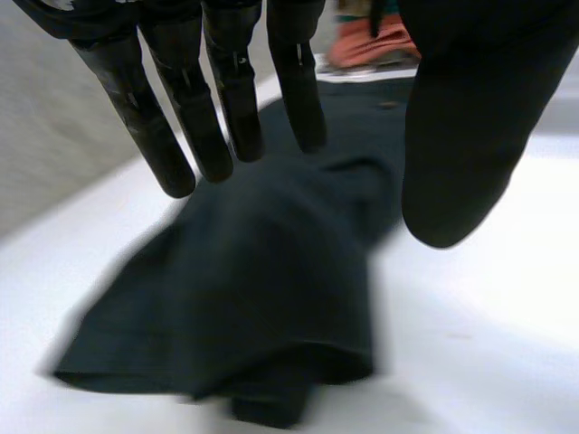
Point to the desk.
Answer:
(488, 343)

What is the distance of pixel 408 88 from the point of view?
0.498 metres

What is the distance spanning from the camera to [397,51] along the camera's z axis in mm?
575

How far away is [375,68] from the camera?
626 millimetres

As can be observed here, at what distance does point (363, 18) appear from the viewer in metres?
0.618

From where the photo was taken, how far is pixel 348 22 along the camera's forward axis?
0.638 m

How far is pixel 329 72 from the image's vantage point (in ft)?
2.245

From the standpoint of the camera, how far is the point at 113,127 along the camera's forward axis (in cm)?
70.0

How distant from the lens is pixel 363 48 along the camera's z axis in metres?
0.620
